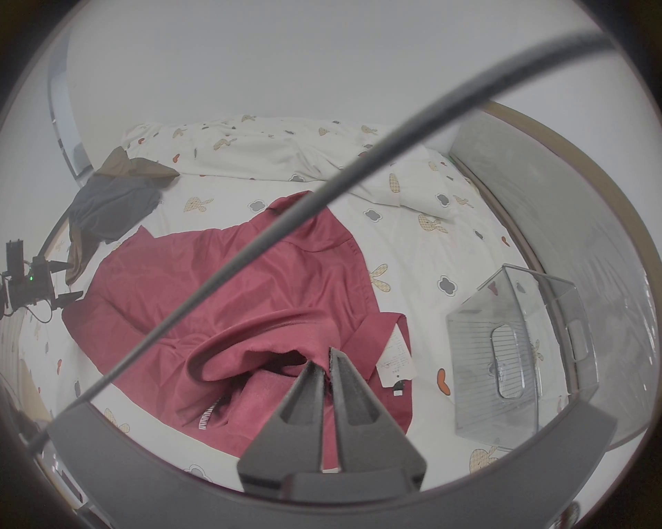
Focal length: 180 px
- I'd like the distance from the camera to the spot at (462, 334). (in inches) No need to be exact.
- 9 inches, roughly.
- How far is the spot at (238, 196) from where the picture was taken, in inches? No need to be exact.
- It's 17 inches away.
- Please determine whether the spot at (453, 288) is closer to the camera than the spot at (220, 157). (yes/no)
- yes
